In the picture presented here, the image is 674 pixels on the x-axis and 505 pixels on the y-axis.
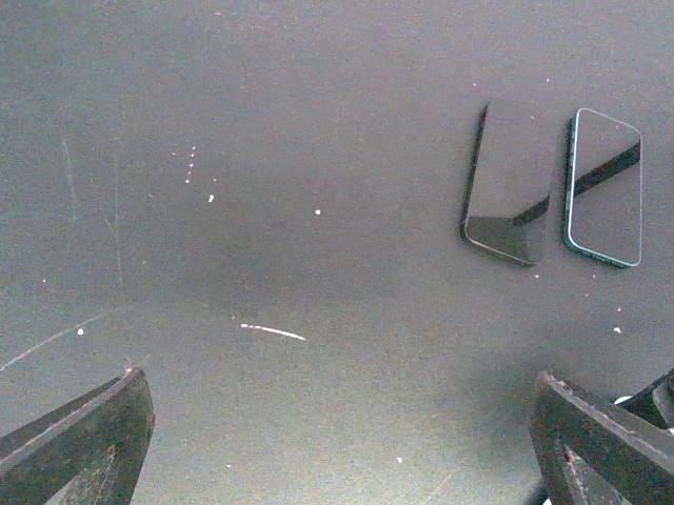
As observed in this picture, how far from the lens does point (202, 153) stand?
11.61 inches

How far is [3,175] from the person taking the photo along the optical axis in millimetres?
260

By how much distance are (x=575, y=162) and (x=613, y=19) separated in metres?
0.223

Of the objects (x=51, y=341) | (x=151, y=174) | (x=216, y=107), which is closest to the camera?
(x=51, y=341)

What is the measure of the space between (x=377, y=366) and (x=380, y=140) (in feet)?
0.581

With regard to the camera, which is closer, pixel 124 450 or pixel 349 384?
pixel 124 450

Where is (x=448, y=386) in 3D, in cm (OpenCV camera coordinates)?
(7.6, 9.0, 28.3)

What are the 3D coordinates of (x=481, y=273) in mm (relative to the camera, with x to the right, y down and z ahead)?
(110, 13, 316)

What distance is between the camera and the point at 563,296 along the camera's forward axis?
32.7 cm

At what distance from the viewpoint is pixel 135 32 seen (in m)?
0.313

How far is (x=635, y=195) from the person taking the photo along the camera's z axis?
1.210 ft

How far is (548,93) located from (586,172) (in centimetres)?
9.0

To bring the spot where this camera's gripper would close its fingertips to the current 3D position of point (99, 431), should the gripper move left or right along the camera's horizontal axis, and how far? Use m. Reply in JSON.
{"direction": "left", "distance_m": 0.044}

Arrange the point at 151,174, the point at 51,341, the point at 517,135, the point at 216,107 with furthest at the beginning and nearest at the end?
the point at 517,135, the point at 216,107, the point at 151,174, the point at 51,341

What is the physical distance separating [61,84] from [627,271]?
46.7cm

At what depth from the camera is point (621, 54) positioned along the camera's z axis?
439 mm

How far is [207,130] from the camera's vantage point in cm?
30.1

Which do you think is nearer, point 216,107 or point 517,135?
point 216,107

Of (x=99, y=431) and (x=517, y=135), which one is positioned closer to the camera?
(x=99, y=431)

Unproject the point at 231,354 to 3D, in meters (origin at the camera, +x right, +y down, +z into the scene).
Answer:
(-0.067, 0.062, 0.258)

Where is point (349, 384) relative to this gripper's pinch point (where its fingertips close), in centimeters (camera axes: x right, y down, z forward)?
(0.7, 5.1, 17.3)

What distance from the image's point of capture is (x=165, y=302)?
25.9 cm

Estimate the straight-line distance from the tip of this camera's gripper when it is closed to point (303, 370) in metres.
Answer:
0.175

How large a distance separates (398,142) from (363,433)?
0.727 ft

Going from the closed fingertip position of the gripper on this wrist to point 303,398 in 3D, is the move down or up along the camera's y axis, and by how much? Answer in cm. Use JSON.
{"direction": "down", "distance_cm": 5.7}

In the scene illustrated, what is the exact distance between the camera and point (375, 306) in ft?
0.947

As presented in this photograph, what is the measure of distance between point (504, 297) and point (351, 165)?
0.509 ft
